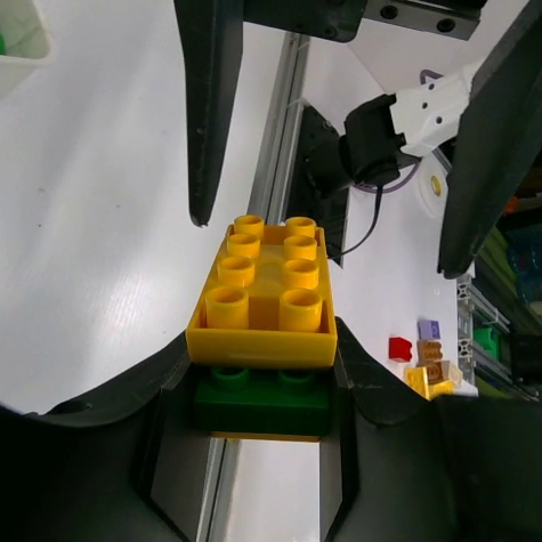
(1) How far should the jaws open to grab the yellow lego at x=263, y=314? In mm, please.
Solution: The estimated width of the yellow lego at x=263, y=314 is 31 millimetres.
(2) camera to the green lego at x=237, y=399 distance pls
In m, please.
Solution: Looking through the camera, the green lego at x=237, y=399 is about 0.104 metres away.
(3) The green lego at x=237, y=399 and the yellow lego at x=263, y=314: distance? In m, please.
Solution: From the green lego at x=237, y=399 to the yellow lego at x=263, y=314 it is 0.021 metres.
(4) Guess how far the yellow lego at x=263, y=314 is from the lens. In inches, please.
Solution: The yellow lego at x=263, y=314 sits 4.0 inches from the camera.
